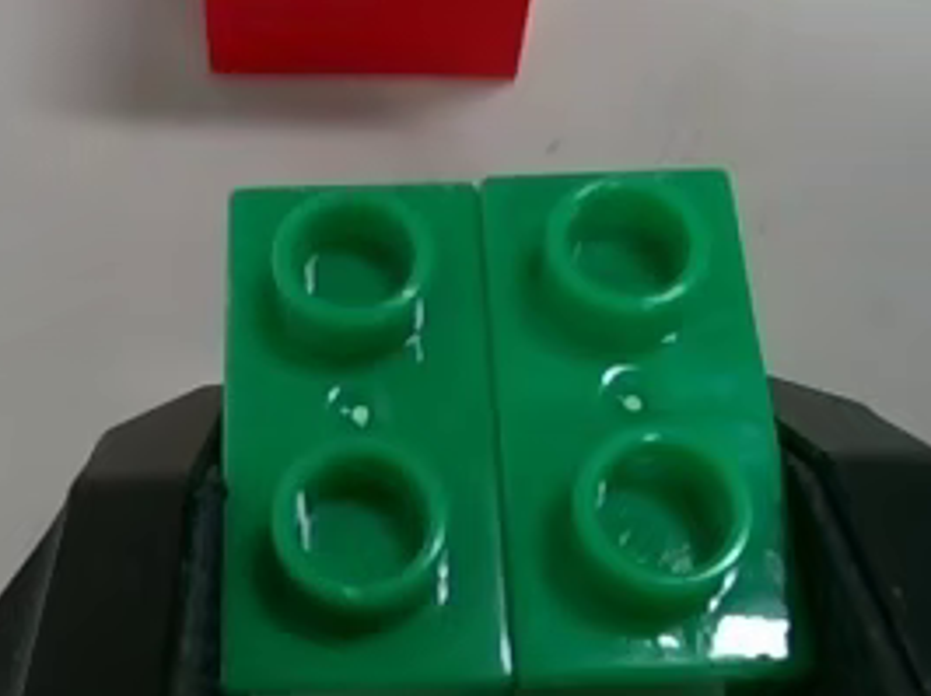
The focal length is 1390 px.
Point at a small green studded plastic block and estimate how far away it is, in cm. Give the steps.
Pixel: (365, 641)
Endpoints: (226, 480), (495, 471)
Size in pixels = √((495 − 226)² + (480 − 471)²) = 269 px
Actual size ≈ 1.5 cm
Depth = focal length × actual size / size in pixels = 1390 × 1.5 / 269 = 7.8 cm
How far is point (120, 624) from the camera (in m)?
0.068
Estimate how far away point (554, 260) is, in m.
0.081
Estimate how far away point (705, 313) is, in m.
0.082
